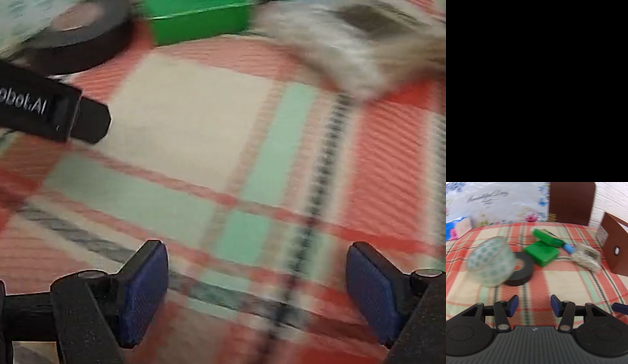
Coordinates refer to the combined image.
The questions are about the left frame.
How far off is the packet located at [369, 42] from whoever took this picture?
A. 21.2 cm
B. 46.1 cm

A. 21.2 cm

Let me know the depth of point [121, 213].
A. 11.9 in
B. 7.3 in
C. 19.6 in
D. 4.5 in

B. 7.3 in

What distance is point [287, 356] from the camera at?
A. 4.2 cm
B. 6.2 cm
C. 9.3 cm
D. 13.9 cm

D. 13.9 cm

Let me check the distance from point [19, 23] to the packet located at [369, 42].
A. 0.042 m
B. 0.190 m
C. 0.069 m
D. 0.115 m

B. 0.190 m

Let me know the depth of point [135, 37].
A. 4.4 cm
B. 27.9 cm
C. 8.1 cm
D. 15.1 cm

B. 27.9 cm

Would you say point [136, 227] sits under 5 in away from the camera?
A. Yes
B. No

B. No

